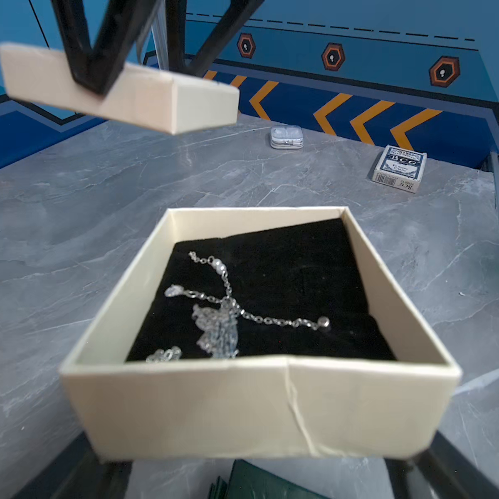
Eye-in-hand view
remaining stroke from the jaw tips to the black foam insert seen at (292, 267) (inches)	1.5
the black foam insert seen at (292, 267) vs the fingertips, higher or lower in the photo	higher
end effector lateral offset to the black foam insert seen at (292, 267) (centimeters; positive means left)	-1.3
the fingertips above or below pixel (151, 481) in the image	above
